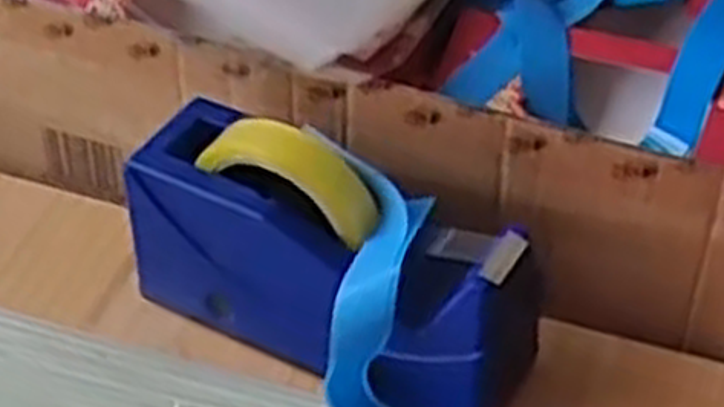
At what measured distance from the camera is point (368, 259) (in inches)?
22.21

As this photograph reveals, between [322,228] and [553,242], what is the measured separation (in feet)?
0.434

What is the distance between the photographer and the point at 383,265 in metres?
0.558

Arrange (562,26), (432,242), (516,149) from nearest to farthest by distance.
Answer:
1. (432,242)
2. (516,149)
3. (562,26)

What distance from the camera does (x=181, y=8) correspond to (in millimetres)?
661

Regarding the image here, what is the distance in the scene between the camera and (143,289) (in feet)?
2.133

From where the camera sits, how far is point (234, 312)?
2.024ft

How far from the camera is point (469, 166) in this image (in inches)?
24.79

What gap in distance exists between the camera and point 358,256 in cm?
56.8

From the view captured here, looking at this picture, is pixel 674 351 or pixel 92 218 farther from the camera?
pixel 92 218

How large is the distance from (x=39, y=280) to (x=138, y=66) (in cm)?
13.2

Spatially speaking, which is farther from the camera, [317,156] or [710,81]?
[710,81]

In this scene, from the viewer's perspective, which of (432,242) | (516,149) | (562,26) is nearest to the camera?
(432,242)

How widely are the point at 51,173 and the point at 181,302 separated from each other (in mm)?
178

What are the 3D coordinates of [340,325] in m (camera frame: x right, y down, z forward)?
(-0.010, 0.056, 0.564)

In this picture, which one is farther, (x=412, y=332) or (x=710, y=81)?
(x=710, y=81)

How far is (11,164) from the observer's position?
0.780 m

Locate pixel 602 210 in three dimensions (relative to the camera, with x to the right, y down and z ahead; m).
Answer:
(0.119, 0.003, 0.608)

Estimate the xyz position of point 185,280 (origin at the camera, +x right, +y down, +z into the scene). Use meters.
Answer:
(-0.089, 0.039, 0.622)

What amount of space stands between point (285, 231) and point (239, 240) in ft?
0.095

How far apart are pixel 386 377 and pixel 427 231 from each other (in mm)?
76

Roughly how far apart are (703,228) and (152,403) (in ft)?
0.925

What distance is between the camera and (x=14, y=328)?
641 millimetres
